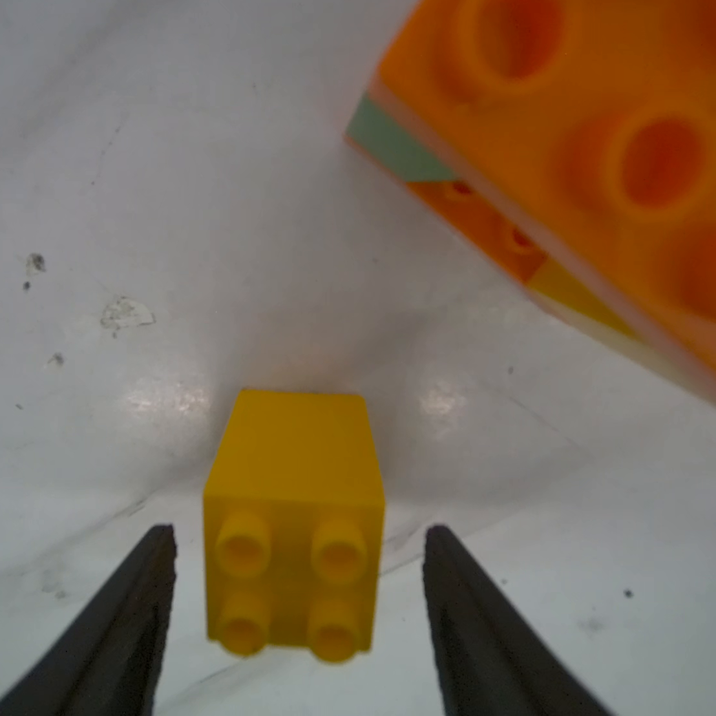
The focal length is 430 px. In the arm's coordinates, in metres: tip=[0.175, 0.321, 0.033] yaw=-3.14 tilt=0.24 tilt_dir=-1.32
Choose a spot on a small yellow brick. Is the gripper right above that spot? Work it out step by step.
Small yellow brick: pixel (293, 525)
Where the gripper would land: (301, 559)
Error right in the image ≈ -0.001 m
Error up in the image ≈ 0.022 m
Image right, in the arm's axes = (cos(yaw), sin(yaw)) = (cos(-3.14), sin(-3.14)) = (-1.000, -0.002)
Image up, in the arm's axes = (-sin(yaw), cos(yaw)) = (0.002, -1.000)
Move = error right * image right + error up * image up = -0.001 * (-1.000, -0.002) + 0.022 * (0.002, -1.000) = (0.001, -0.022) m
Target = tip + move = (0.175, 0.321) + (0.001, -0.022) = (0.176, 0.299) m
Distance to move = sqrt(0.001^2 + (-0.022)^2) = 0.022 m
Lined up (within 0.02 m)? 0.022 >= 0.02, so no
